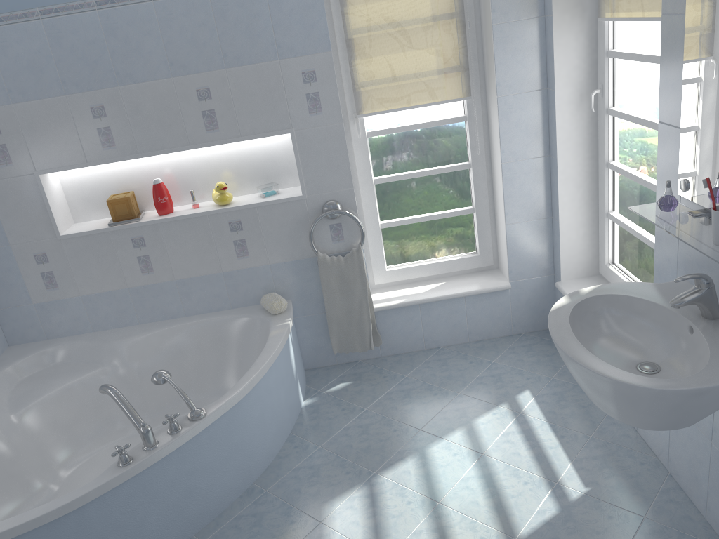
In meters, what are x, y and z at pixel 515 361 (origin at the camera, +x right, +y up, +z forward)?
(0.82, -0.49, 3.30)

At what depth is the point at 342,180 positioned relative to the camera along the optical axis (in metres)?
3.15

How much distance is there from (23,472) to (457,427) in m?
1.96

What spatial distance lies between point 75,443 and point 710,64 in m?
3.05

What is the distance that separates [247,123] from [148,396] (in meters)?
1.48

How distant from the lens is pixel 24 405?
2.93 metres

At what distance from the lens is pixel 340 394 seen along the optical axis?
3257 mm

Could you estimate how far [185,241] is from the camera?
3214 millimetres

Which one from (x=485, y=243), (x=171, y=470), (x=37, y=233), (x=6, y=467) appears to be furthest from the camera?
(x=485, y=243)

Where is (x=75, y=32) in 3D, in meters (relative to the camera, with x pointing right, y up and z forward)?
(-1.28, 1.07, 2.81)

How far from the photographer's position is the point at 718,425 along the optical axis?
2002 mm

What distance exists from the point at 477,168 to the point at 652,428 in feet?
6.36

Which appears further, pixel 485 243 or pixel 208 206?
pixel 485 243

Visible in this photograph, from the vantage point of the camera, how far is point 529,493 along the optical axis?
243 cm

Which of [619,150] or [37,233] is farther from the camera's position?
[37,233]

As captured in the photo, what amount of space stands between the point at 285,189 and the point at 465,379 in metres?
1.38

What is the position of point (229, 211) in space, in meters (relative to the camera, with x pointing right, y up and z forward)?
(-0.66, 0.29, 3.17)

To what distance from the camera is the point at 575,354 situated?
5.74ft

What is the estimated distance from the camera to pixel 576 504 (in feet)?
7.68

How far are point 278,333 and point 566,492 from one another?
1454 millimetres

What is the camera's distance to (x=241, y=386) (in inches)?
103

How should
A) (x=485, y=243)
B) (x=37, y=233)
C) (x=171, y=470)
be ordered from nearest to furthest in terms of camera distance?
1. (x=171, y=470)
2. (x=37, y=233)
3. (x=485, y=243)
